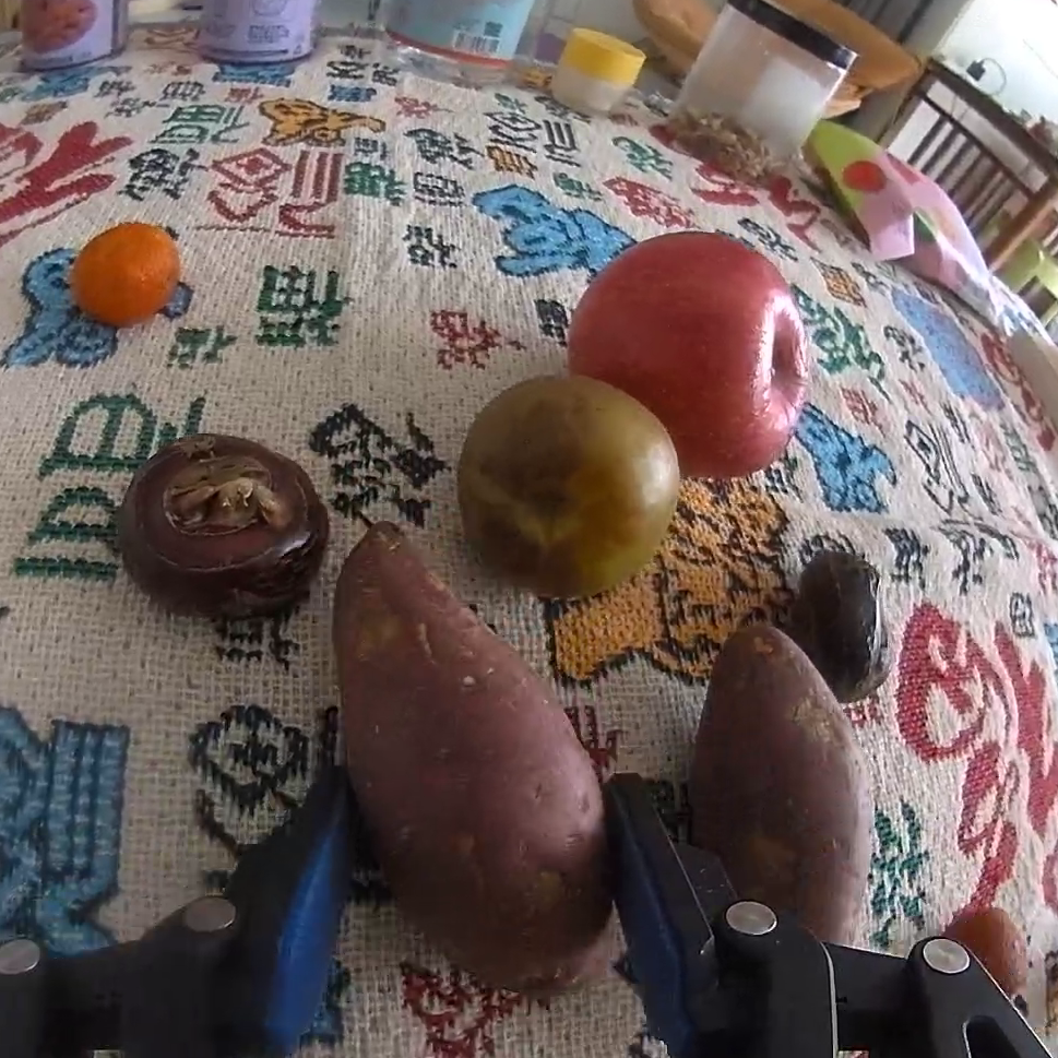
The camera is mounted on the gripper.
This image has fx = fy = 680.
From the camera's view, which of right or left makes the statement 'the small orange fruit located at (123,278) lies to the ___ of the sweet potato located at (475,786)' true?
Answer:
left
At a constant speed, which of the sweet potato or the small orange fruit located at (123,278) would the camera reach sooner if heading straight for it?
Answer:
the sweet potato
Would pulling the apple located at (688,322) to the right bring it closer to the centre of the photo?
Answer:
no
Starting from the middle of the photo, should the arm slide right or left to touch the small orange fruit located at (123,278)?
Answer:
left
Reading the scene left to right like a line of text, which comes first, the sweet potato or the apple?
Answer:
the sweet potato
